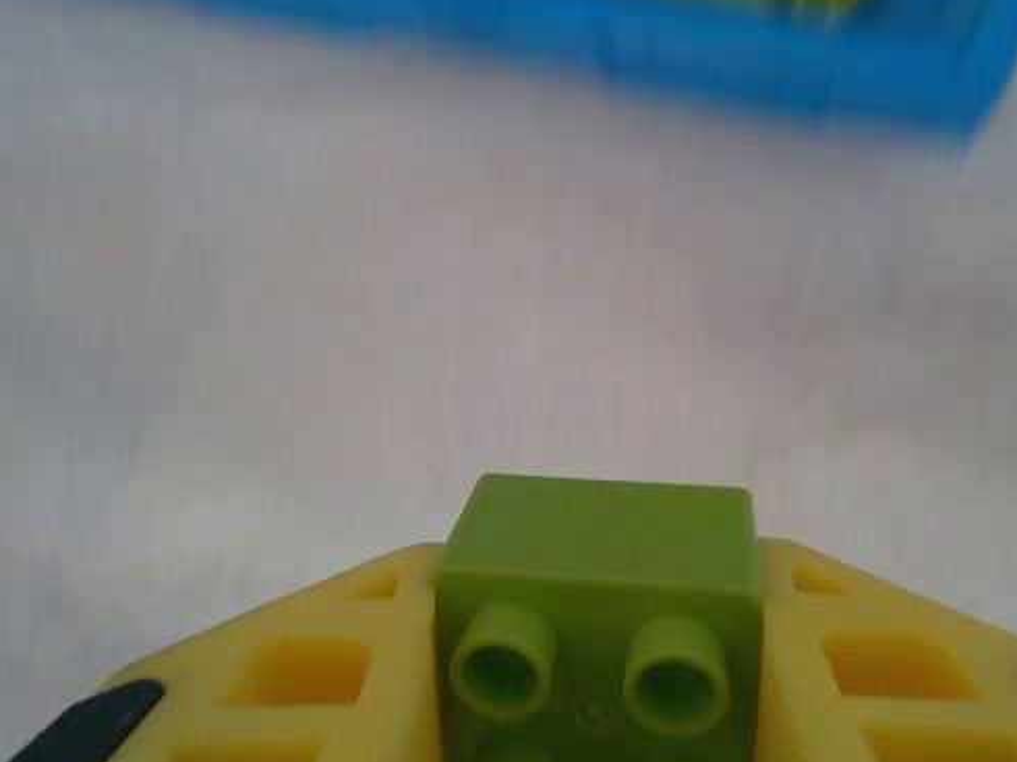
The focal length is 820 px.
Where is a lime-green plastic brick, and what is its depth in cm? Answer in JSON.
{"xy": [599, 603], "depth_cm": 7.2}
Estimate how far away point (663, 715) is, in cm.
6.6
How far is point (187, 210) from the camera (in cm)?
29.7
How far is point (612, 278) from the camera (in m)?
0.267
